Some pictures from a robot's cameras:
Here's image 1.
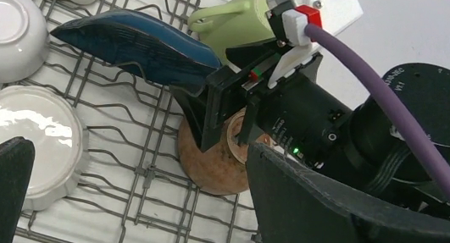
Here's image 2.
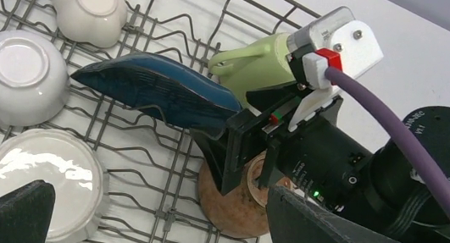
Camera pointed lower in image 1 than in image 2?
yes
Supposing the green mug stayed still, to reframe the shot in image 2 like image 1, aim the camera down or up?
down
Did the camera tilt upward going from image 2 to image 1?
no
